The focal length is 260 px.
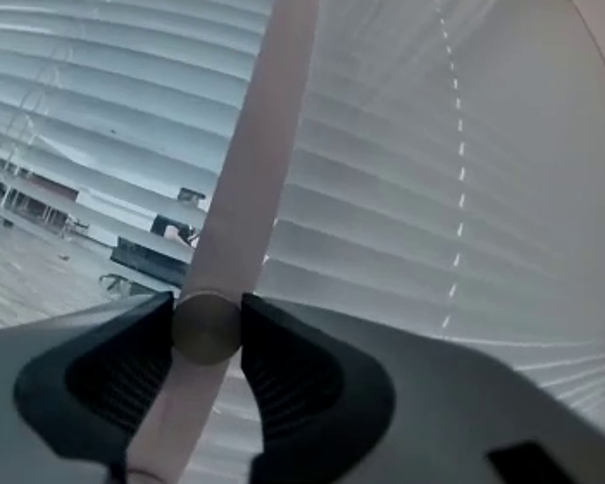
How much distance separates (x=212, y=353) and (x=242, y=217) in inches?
2.25

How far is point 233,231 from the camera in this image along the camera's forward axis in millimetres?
105

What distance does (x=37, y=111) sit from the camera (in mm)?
96

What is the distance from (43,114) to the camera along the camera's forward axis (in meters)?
0.099

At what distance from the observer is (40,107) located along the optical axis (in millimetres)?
97

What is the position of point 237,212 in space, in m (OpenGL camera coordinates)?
(-0.026, 0.011, -0.105)

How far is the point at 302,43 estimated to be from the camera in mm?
109

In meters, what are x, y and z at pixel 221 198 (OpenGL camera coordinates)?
(-0.032, 0.017, -0.102)

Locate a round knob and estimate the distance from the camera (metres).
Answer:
(207, 331), 0.102 metres

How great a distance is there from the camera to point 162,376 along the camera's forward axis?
97 mm

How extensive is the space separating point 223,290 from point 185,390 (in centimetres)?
4.8

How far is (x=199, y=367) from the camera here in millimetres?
105

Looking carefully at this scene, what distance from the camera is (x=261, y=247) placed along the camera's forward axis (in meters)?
0.109
